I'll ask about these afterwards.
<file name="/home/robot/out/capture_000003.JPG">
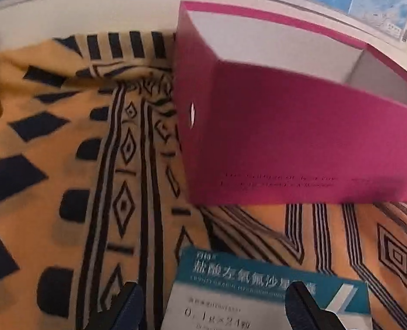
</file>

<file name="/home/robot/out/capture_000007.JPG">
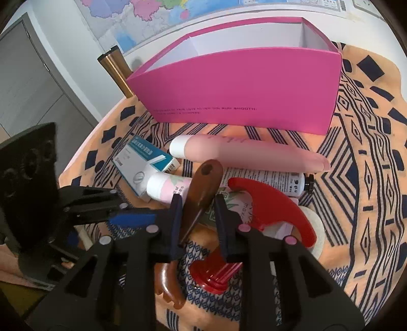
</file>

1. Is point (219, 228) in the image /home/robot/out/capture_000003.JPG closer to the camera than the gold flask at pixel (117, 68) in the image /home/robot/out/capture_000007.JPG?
yes
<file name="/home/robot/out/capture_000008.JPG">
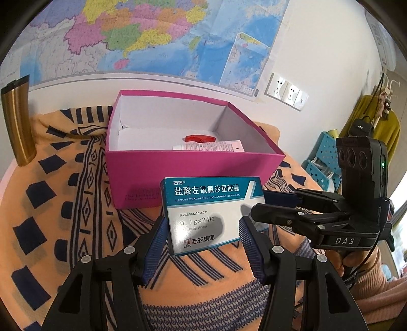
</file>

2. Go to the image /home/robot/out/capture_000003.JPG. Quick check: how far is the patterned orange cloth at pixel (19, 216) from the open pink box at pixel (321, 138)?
about 212 mm
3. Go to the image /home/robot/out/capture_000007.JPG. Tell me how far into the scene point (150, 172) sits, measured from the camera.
about 188 mm
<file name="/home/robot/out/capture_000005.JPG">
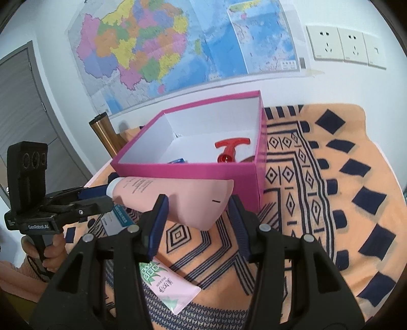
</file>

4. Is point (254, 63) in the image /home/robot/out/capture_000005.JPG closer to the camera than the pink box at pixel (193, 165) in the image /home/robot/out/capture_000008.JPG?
no
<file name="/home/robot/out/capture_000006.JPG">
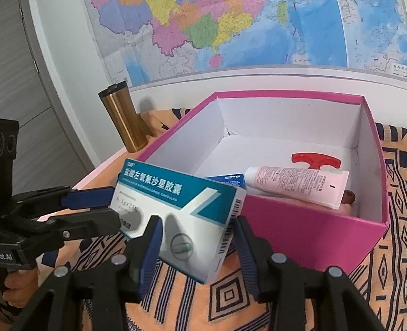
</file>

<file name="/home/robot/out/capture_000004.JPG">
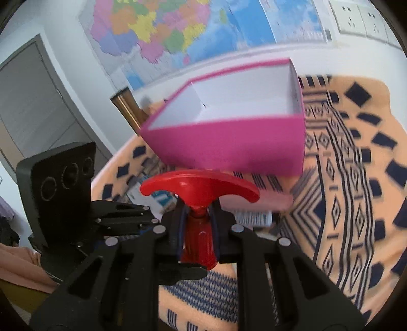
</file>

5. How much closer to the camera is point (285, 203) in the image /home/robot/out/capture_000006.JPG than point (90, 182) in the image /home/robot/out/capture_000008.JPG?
79 mm
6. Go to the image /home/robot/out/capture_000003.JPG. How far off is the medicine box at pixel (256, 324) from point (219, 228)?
about 74 mm
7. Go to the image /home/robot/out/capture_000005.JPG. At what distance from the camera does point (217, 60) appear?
about 336 mm
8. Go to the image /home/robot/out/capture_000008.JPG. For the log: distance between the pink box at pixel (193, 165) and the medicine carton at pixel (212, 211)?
about 77 mm
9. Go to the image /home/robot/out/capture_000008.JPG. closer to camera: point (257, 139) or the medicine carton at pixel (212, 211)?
the medicine carton at pixel (212, 211)
